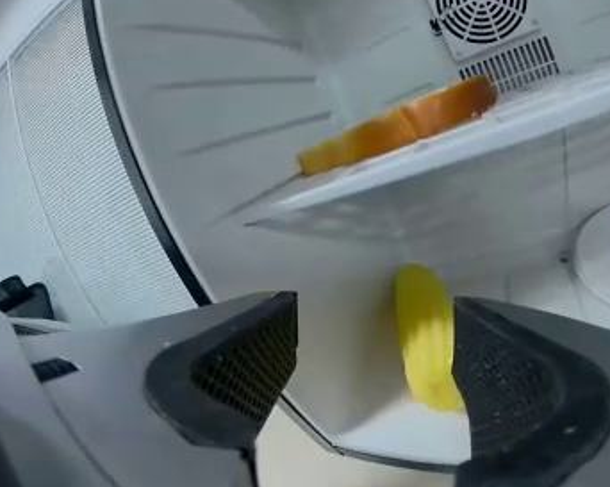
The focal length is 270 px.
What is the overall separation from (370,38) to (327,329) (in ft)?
0.84

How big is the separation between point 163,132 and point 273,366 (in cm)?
12.1

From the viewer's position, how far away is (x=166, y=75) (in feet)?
0.43

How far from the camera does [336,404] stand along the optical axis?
0.618 feet

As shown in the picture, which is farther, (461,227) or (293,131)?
(461,227)

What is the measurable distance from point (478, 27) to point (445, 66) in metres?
0.05

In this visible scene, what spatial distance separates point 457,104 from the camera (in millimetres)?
103

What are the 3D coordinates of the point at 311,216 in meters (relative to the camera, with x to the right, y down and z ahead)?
(0.004, -0.020, 0.208)

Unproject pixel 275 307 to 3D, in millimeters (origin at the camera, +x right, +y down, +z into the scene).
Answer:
(-10, 20, 90)

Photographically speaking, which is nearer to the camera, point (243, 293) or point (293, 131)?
point (243, 293)

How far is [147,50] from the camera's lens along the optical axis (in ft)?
0.39

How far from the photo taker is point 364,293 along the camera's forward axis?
0.24m

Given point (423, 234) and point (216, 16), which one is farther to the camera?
point (423, 234)

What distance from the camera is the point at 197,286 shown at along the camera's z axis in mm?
151

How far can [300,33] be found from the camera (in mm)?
219

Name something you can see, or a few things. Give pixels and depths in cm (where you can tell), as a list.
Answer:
- fridge shelf (601, 84)
- corn (425, 332): 16.6 cm

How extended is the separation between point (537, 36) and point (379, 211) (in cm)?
22.6

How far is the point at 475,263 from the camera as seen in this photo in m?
0.24
